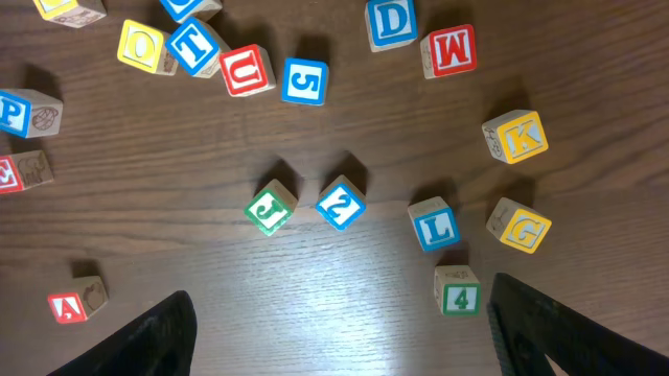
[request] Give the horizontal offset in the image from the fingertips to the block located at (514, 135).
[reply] right by 0.131 m
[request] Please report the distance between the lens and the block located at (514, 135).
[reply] 0.243 m
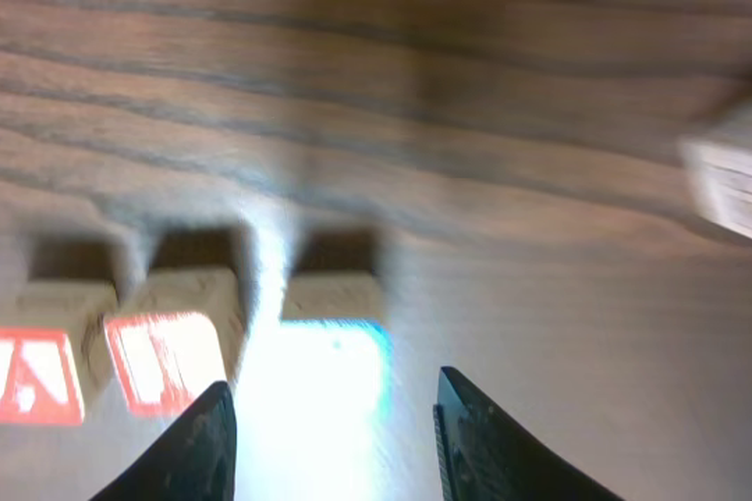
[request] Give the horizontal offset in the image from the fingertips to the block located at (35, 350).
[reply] left by 0.077 m
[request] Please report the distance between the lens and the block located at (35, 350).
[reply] 0.120 m
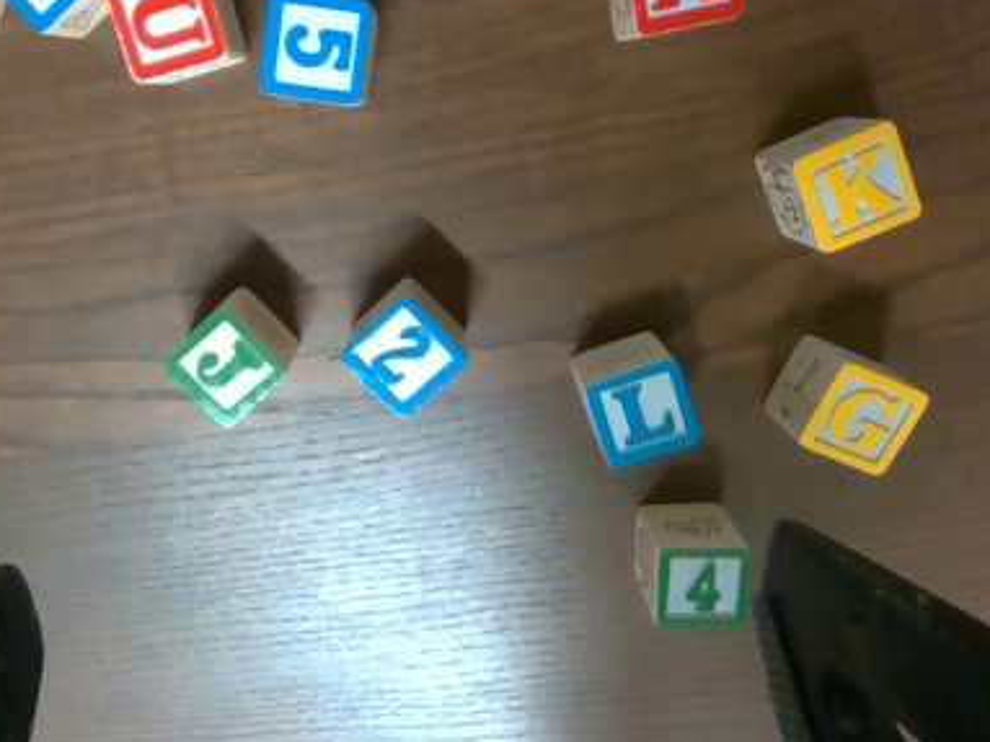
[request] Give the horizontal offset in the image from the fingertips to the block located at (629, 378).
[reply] right by 0.079 m
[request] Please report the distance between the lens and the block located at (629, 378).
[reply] 0.261 m
